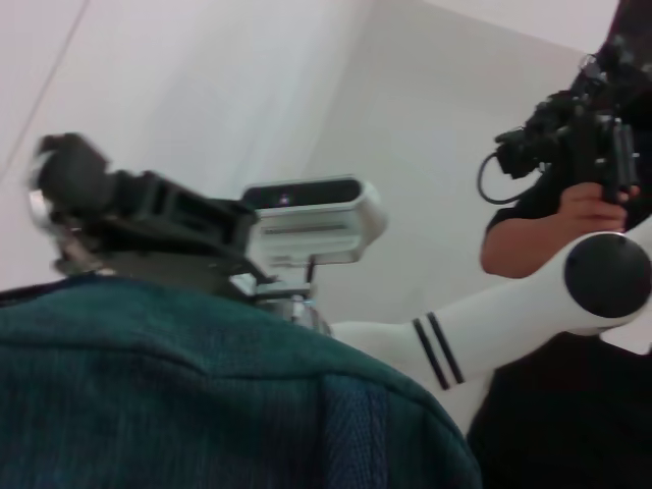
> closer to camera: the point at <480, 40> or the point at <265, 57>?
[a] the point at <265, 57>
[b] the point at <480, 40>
[a] the point at <265, 57>
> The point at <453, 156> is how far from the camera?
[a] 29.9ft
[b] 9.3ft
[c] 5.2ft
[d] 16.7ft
[c] 5.2ft
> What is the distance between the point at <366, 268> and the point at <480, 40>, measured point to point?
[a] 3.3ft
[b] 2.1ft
[b] 2.1ft
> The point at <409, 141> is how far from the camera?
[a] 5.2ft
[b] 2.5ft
[a] 5.2ft
